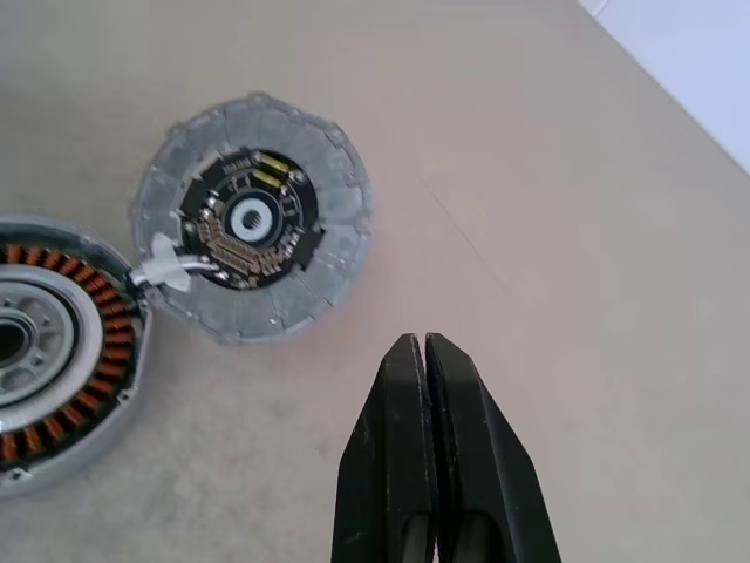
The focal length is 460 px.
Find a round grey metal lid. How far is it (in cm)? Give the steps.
Position in the image: (256, 187)
Edge pixels: (196, 321), (311, 115)
Size in pixels = sqrt((311 - 196)^2 + (321 - 115)^2) = 236 px
True size: about 8.4 cm
Depth = focal length * true size / size in pixels = 460 * 8.4 / 236 = 16.4 cm
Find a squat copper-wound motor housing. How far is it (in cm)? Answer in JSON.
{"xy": [251, 210], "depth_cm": 16.7}
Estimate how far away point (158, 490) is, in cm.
16.6
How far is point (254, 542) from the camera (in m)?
0.17
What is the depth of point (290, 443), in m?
0.19
